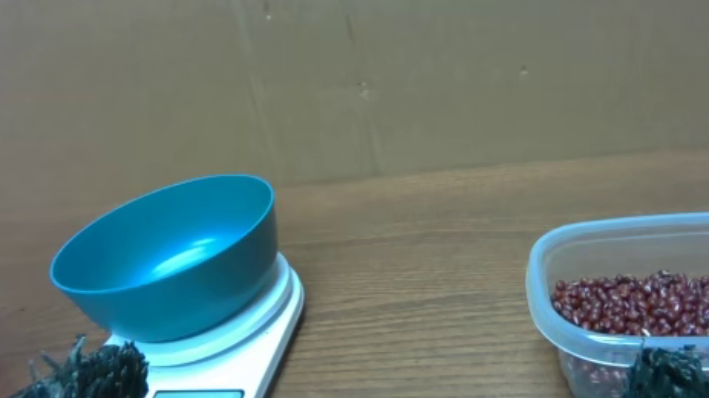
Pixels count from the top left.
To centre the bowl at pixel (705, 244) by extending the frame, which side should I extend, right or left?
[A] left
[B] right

[B]

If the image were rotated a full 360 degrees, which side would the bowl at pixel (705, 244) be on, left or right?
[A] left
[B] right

[B]

